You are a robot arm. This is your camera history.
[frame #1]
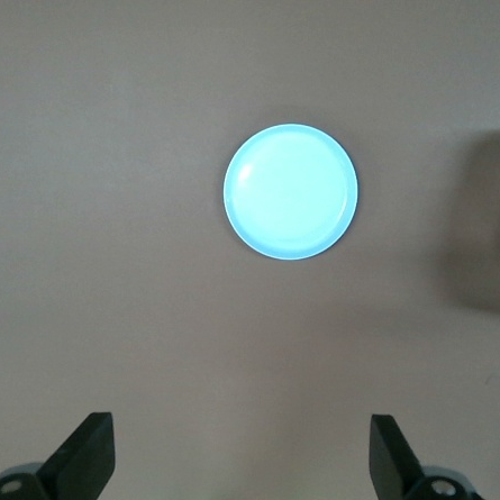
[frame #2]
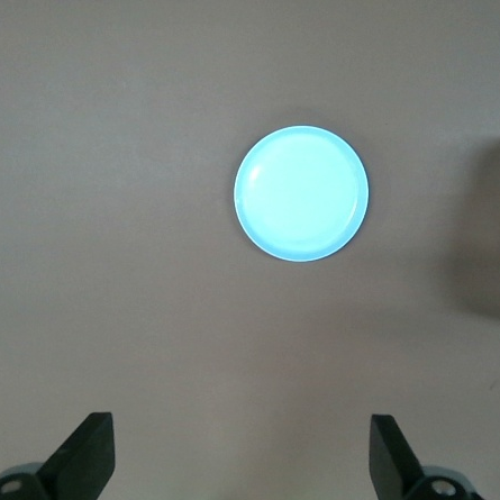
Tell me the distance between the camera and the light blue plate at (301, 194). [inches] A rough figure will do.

24

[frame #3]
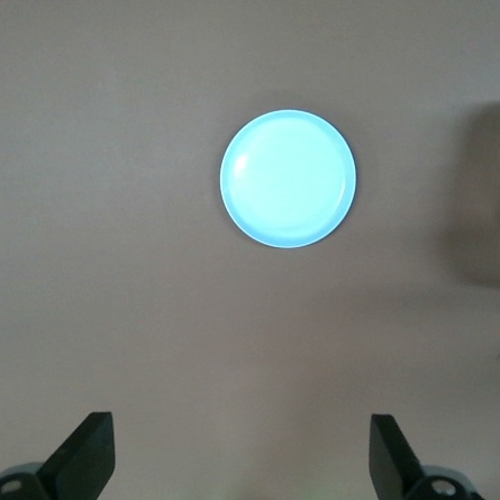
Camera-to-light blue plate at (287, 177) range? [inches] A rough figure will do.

24

